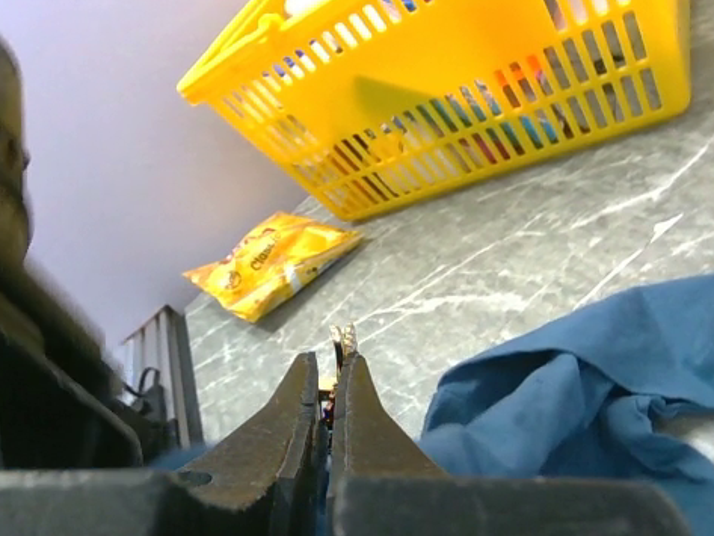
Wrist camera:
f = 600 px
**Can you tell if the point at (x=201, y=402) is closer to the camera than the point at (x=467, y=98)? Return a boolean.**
false

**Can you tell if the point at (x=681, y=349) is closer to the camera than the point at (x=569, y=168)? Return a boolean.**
true

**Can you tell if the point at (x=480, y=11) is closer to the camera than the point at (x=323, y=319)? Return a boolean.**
true

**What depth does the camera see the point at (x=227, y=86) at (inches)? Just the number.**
23

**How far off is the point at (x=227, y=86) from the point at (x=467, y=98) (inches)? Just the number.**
9

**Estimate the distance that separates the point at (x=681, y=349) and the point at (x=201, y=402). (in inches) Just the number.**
19

